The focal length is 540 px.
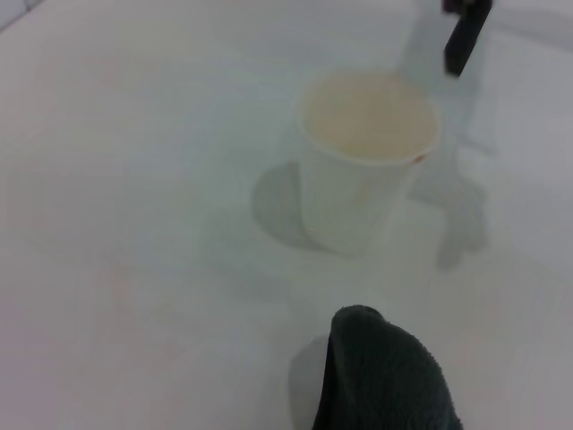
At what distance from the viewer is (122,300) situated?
0.285 meters

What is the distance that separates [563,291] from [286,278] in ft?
0.505

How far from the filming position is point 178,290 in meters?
0.291

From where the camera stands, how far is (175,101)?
39.5cm

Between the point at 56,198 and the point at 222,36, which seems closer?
the point at 56,198

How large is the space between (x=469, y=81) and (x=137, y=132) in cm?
25.8

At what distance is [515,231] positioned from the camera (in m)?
0.332

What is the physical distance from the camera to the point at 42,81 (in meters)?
0.401

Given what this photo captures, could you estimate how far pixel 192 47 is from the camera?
1.449 feet

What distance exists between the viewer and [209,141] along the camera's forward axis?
370 millimetres

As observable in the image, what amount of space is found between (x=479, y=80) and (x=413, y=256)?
194 mm

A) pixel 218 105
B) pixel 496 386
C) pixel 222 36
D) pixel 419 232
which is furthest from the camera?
pixel 222 36

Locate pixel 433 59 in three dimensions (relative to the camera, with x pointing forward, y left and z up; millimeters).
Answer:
(449, -125, 129)

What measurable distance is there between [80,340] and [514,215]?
26.1 cm

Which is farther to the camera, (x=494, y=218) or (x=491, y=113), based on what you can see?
(x=491, y=113)

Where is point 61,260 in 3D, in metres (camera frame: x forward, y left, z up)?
(0.299, 0.119, -0.023)

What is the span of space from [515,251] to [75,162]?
0.274 meters

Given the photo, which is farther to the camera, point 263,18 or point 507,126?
point 263,18

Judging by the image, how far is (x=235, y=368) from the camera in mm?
264

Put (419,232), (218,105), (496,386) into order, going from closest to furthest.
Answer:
1. (496,386)
2. (419,232)
3. (218,105)

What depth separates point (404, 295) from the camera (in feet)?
0.976

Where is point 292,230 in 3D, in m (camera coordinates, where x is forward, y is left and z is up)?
(0.323, -0.007, -0.008)
